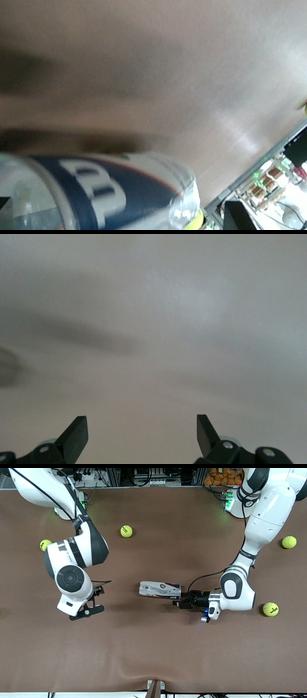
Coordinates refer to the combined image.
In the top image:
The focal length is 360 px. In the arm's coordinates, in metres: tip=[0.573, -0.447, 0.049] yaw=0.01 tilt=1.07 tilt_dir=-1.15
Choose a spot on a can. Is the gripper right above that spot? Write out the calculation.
Can: pixel (73, 214)
Spot straight below the gripper: (108, 205)
Gap right in the image ~ -0.015 m
Gap up in the image ~ 0.022 m (measured in the arm's xy plane; from this camera angle, the point appears below the landing spot)
Image right, in the arm's axes = (cos(yaw), sin(yaw)) = (cos(0.01), sin(0.01)) = (1.000, 0.010)
Image up, in the arm's axes = (-sin(yaw), cos(yaw)) = (-0.010, 1.000)
Move = gap right * image right + gap up * image up = -0.015 * (1.000, 0.010) + 0.022 * (-0.010, 1.000) = (-0.015, 0.022) m
Goal = tip + move = (0.573, -0.447) + (-0.015, 0.022) = (0.558, -0.425) m
Length of the move = sqrt((-0.015)**2 + 0.022**2) = 0.027 m
Lined up (within 0.02 m)? 0.027 >= 0.02, so no
